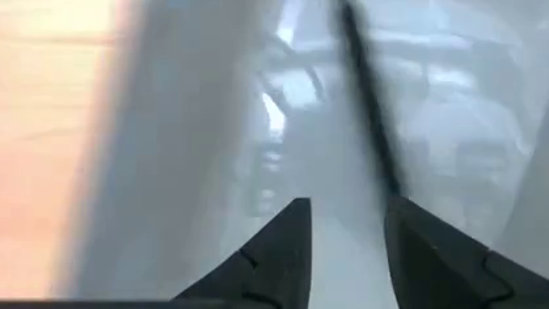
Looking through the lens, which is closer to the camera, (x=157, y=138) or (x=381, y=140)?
(x=381, y=140)

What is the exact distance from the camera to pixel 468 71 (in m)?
0.162

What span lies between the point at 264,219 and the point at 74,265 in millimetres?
97

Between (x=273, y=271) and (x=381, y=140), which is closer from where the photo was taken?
(x=273, y=271)

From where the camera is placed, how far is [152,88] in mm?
194

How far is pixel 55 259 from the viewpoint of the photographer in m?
0.212

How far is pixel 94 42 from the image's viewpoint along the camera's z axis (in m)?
0.198

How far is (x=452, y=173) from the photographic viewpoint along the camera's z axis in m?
0.166

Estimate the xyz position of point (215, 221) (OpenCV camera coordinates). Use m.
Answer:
(-0.026, 0.030, 0.191)

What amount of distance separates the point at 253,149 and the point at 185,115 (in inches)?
1.33

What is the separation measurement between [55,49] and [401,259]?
0.185 metres

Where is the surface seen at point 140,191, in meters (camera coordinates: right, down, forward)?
(-0.061, 0.017, 0.199)

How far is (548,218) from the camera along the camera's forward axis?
0.161m

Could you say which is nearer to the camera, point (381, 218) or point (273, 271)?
point (273, 271)

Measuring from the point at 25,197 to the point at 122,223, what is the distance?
0.168 feet

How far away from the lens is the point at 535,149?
158 millimetres

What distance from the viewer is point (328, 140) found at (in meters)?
0.177
